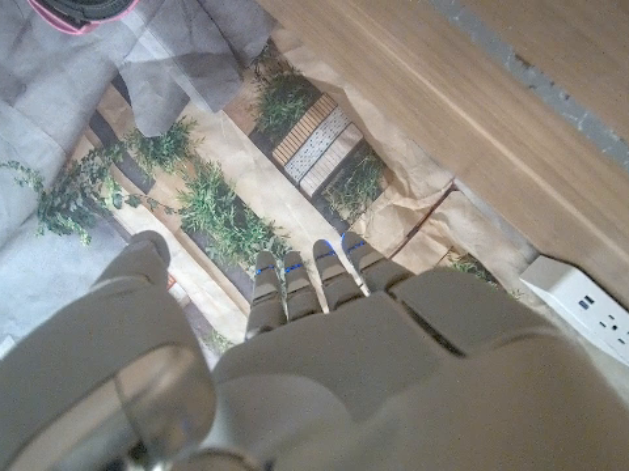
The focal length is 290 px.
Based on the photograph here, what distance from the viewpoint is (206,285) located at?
1.639ft

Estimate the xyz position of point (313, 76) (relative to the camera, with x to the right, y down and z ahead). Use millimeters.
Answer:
(-3, -222, 452)

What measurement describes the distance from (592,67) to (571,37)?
1.8 centimetres

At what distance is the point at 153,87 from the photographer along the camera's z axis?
0.488 meters

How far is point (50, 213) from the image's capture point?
19.79 inches

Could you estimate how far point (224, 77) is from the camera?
1.501ft

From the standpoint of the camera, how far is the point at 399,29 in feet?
0.803

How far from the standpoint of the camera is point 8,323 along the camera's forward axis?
0.562m

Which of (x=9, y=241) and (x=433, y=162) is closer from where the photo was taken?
(x=433, y=162)

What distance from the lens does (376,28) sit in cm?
26.7

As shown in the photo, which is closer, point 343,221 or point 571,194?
point 571,194

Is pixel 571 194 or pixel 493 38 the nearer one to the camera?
pixel 493 38

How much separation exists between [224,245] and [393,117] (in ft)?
1.051

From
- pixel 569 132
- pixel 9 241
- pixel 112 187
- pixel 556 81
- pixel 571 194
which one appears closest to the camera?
pixel 556 81

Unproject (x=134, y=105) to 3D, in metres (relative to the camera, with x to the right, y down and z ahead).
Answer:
(-0.313, -0.206, 0.491)

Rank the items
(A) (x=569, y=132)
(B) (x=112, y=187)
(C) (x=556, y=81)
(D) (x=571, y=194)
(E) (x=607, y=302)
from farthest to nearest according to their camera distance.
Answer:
(B) (x=112, y=187)
(E) (x=607, y=302)
(D) (x=571, y=194)
(A) (x=569, y=132)
(C) (x=556, y=81)

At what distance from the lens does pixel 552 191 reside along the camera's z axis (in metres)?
0.280

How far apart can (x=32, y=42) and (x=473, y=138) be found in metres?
0.725

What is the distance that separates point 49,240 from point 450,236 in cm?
70.5

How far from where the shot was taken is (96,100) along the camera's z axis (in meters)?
0.513

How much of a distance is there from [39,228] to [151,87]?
31.7cm

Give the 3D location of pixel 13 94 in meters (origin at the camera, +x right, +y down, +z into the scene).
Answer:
(-0.557, -0.239, 0.513)

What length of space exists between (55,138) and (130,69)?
19.4cm
